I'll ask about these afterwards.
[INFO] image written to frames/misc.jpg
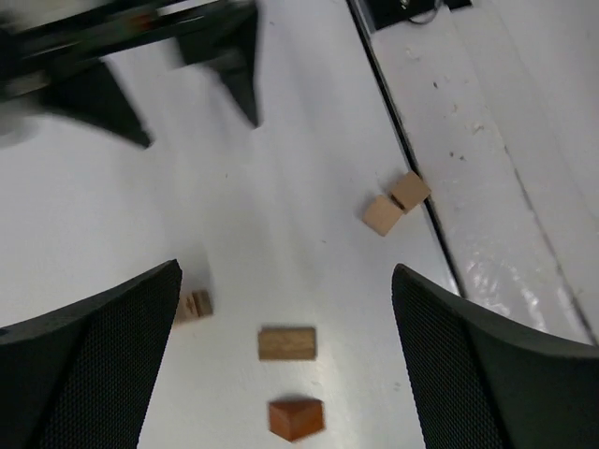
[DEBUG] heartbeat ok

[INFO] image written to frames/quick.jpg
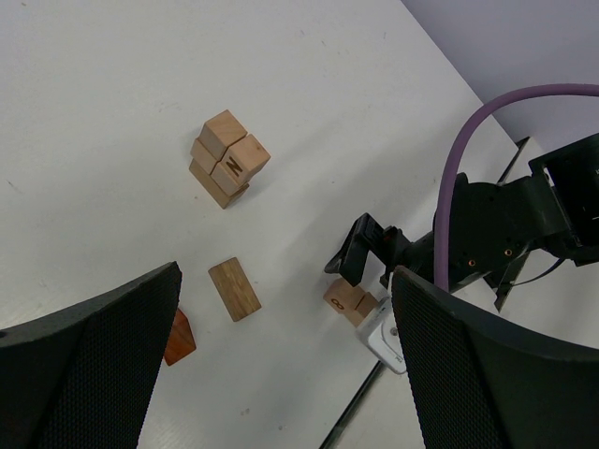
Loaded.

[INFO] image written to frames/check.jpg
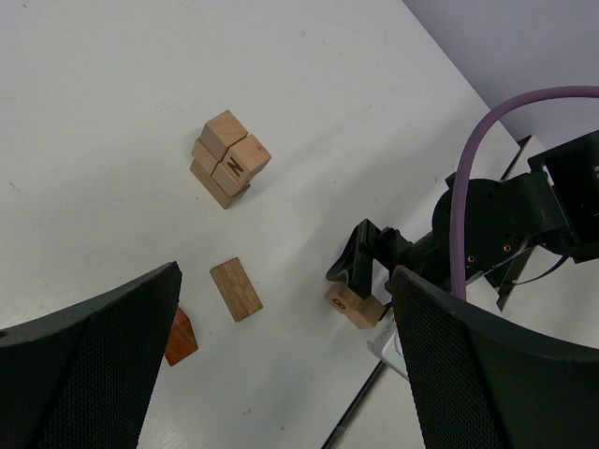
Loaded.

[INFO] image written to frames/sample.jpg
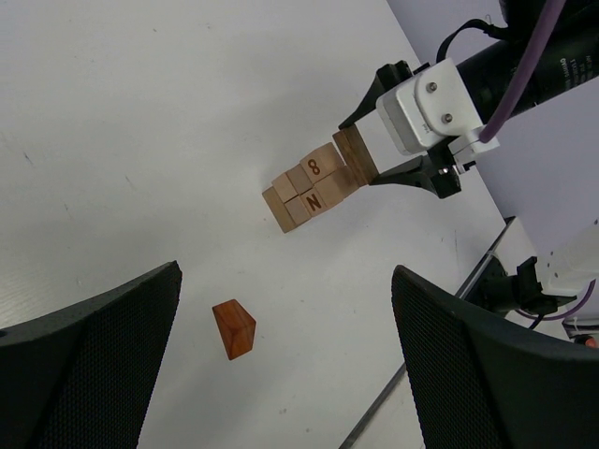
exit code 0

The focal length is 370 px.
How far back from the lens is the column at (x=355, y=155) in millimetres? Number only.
368
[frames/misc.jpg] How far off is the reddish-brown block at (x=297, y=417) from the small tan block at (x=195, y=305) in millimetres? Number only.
153
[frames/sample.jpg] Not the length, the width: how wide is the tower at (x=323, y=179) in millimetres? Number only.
61
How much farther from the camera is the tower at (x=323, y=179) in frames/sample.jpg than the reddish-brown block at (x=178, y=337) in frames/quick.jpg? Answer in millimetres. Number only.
64
